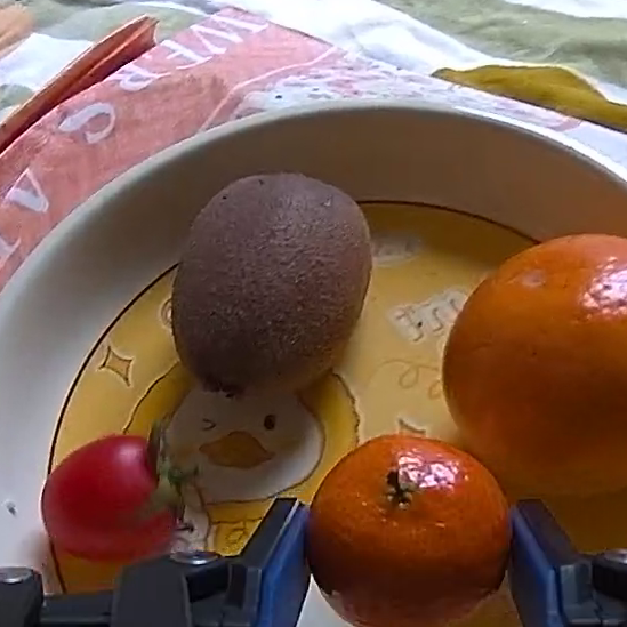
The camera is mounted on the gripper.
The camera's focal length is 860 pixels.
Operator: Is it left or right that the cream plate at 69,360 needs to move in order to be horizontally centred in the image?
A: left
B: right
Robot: B
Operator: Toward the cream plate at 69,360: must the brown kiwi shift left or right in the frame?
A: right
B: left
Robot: B
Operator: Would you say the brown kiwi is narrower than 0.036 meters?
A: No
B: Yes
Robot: A
